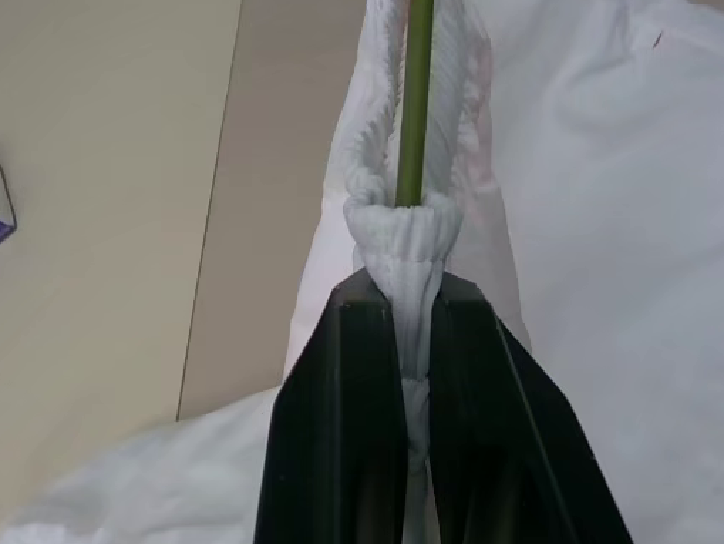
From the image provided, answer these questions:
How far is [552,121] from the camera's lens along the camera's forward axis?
288 millimetres

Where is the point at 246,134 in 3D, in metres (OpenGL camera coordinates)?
(-0.077, 0.092, -0.371)

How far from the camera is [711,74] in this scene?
268 millimetres

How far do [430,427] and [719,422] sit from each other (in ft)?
0.633

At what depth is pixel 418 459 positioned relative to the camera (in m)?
0.074

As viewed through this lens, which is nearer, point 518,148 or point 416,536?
point 416,536

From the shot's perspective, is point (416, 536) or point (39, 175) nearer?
point (416, 536)

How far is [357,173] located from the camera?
0.088 meters

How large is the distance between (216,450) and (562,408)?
239 millimetres

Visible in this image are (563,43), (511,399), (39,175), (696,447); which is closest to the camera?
(511,399)

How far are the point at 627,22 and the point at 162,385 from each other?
32.2cm

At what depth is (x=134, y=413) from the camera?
0.312 meters

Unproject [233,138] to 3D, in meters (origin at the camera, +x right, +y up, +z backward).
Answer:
(-0.086, 0.090, -0.374)

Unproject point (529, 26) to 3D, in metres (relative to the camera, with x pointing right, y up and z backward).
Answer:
(0.095, 0.140, -0.318)

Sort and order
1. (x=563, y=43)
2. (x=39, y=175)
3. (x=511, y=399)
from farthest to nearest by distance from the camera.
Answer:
1. (x=39, y=175)
2. (x=563, y=43)
3. (x=511, y=399)

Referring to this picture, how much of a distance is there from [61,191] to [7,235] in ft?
0.182

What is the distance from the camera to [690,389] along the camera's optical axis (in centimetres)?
22.4

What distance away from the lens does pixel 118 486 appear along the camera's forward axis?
0.286 metres

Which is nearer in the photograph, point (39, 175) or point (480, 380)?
point (480, 380)

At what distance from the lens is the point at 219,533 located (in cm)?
25.6

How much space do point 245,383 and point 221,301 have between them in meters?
0.054

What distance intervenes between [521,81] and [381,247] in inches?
10.32

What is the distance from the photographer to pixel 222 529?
0.841ft
